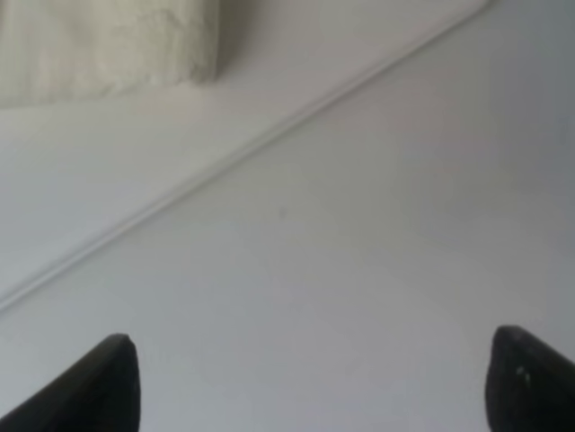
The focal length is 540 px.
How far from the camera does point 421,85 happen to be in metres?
0.297

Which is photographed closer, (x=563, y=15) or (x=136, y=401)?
(x=136, y=401)

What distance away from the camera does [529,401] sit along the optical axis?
0.301ft

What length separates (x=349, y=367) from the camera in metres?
0.290

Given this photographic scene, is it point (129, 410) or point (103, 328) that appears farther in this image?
point (103, 328)

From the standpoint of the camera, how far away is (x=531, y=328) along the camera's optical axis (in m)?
0.298

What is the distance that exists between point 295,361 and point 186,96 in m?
0.151

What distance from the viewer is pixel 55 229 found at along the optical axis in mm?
288

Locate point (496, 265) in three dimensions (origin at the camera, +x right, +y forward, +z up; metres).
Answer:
(0.114, 0.298, -0.028)

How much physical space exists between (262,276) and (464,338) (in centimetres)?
11.4

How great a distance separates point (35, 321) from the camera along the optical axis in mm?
284

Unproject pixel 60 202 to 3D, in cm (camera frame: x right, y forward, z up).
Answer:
(-11.8, 28.8, 0.5)

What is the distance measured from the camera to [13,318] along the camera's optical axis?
11.18 inches

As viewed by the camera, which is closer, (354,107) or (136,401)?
(136,401)

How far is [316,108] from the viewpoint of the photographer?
0.293 metres

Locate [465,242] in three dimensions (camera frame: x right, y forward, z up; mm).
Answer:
(97, 297, -16)

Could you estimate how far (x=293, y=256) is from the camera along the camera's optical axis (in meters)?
0.291

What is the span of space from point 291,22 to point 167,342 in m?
0.180

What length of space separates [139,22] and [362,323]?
18.6cm

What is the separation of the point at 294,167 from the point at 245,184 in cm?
2.8

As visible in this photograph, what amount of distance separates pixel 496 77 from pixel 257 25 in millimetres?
132
